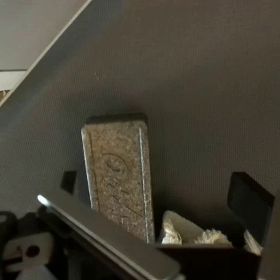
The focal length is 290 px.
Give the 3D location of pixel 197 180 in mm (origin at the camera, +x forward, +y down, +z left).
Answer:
(245, 33, -47)

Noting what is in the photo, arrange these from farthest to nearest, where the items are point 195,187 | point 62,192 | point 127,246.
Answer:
point 195,187 > point 62,192 > point 127,246

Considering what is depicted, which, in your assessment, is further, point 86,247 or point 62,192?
point 62,192

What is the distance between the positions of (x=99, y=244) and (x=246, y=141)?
0.181m

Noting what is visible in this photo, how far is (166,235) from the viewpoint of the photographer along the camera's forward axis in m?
0.237

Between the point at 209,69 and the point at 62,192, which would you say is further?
the point at 209,69

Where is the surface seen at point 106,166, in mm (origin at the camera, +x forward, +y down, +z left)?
(215, 20, 26)

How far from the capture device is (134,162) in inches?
8.38

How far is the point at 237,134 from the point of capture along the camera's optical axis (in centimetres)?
23.4

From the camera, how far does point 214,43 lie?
21.9cm

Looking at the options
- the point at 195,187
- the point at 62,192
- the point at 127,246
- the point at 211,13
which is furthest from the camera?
the point at 195,187

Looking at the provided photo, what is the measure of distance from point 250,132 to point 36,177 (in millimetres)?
183

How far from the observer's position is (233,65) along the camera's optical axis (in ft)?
0.730

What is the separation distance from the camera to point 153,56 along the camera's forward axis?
22.3cm

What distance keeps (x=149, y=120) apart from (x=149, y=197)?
6.1cm

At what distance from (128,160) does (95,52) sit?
0.090 metres

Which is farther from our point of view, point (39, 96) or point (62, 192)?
point (39, 96)

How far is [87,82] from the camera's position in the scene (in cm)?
22.8

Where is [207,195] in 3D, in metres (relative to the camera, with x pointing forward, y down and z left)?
(0.249, 0.046, -0.055)

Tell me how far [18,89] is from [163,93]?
12.2 centimetres

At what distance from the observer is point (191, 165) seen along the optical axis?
242 millimetres

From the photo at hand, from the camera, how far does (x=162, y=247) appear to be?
91 mm

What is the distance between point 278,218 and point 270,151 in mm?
138
